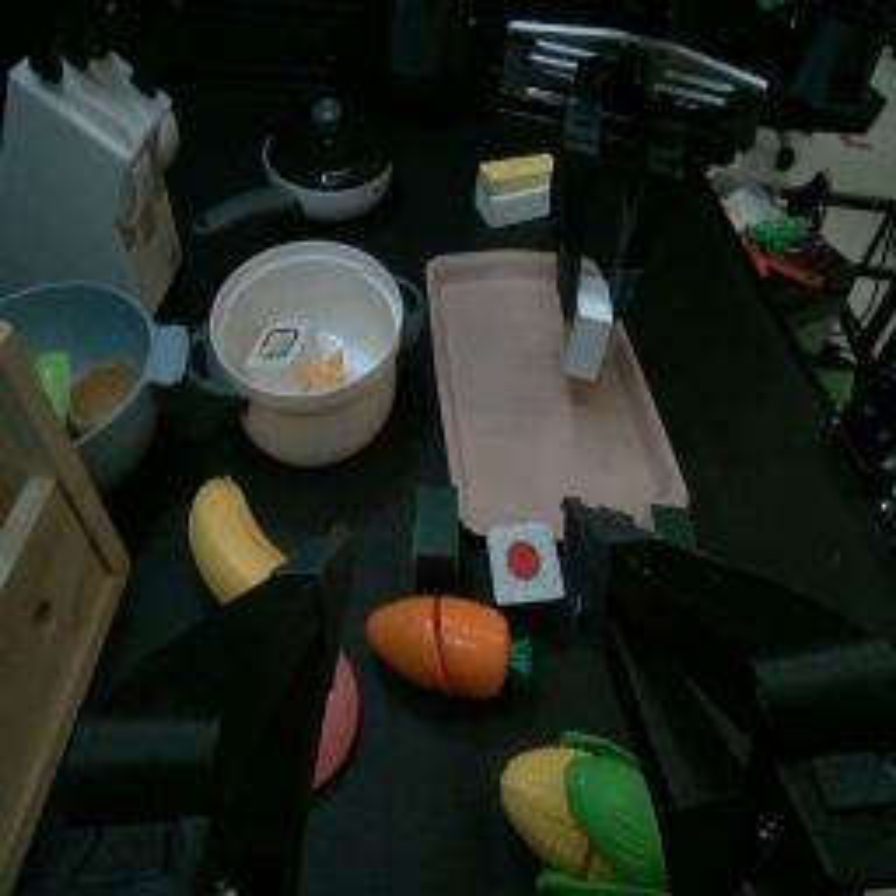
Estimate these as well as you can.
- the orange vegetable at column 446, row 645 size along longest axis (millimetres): 75
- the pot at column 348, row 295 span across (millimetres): 128
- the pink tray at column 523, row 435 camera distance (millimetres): 405
